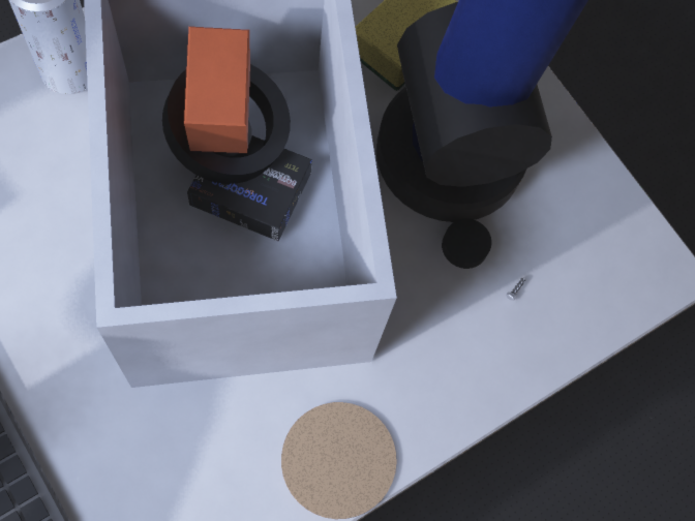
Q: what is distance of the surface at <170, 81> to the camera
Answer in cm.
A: I'd estimate 88.1 centimetres.
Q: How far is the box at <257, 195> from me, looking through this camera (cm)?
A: 81.5 centimetres, roughly.
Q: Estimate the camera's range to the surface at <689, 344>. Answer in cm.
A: The surface at <689, 344> sits about 150.1 centimetres away.
